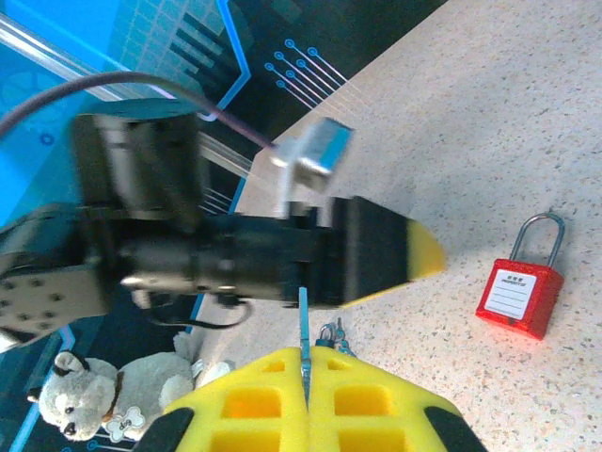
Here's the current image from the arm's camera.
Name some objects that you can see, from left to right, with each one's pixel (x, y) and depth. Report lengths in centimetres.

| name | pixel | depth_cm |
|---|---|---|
| gray plush dog | [80, 396] | 54.5 |
| small metal key | [343, 347] | 38.0 |
| red padlock | [517, 297] | 23.9 |

